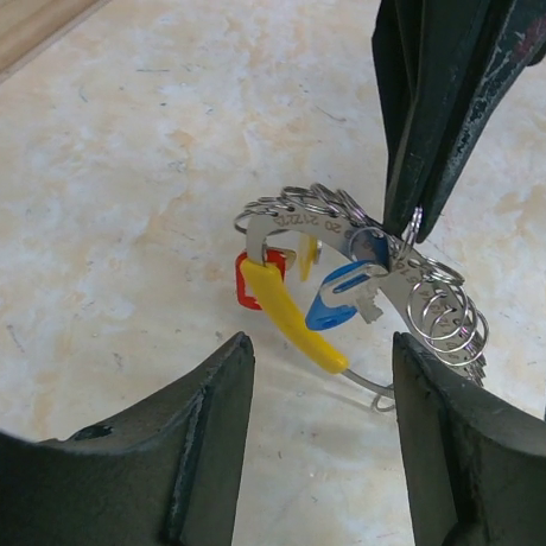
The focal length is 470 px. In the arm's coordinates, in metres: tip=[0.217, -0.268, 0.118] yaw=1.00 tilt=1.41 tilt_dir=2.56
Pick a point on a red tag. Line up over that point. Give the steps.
Red tag: pixel (275, 255)
Where the gripper would land: (310, 428)
Gap right in the image: about -0.017 m
Gap up in the image: about 0.036 m
Image right, in the arm's axes = (cos(yaw), sin(yaw)) = (cos(1.00), sin(1.00)) = (0.540, 0.841)
Image up, in the arm's axes = (-sin(yaw), cos(yaw)) = (-0.841, 0.540)
Move = gap right * image right + gap up * image up = -0.017 * (0.540, 0.841) + 0.036 * (-0.841, 0.540) = (-0.039, 0.005) m
New position = tip + move = (0.217, -0.268) + (-0.039, 0.005) = (0.178, -0.263) m
Length of the move = sqrt((-0.039)^2 + 0.005^2) = 0.039 m
Lined up before moving (within 0.02 m)? 0.039 >= 0.02, so no
